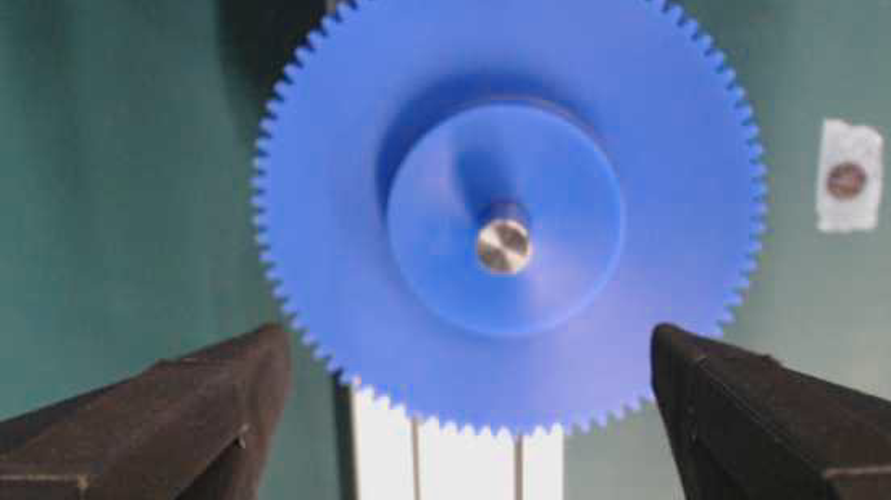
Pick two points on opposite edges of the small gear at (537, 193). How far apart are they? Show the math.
Physical size ≈ 12.1 cm
Opposite edges: (259, 151), (761, 228)
Size in the image = sqrt((761 - 259)^2 + (228 - 151)^2) = 508 px
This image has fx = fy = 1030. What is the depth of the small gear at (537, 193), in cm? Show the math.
Depth = focal length * physical size / size in the image = 1030 * 12.1 / 508 = 24.5 cm
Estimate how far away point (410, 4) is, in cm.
22.6
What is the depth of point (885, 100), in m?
0.288
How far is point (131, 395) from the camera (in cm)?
12.4
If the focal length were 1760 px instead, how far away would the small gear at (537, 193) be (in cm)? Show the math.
Depth = focal length * physical size / size in the image = 1760 * 12.1 / 508 = 41.9 cm
